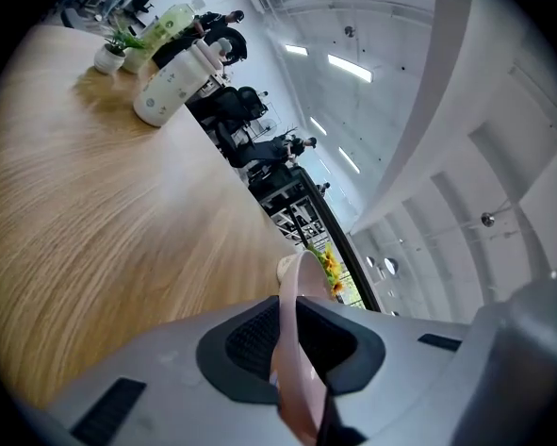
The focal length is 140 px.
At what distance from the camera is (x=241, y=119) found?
1.354m

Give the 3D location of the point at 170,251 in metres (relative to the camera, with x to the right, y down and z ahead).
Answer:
(-0.129, 0.033, 0.145)

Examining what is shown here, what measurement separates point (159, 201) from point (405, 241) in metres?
5.764

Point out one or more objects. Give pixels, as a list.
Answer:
- plate [293,350]

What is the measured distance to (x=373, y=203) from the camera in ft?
8.781

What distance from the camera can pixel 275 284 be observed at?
1.097 feet

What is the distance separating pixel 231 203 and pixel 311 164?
578.8cm

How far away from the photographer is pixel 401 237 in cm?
389.3

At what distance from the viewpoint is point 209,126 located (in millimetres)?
1334

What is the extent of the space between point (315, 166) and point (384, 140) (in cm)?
284.2

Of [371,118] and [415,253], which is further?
[415,253]

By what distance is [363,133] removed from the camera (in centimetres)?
351.2

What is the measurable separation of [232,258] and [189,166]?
20.4 cm

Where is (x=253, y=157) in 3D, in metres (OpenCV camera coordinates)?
(-0.319, -0.839, 1.740)

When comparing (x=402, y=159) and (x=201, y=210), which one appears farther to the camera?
(x=402, y=159)

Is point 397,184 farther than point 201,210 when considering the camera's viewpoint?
Yes

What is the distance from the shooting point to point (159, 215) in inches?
6.00

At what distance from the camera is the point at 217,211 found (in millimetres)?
272
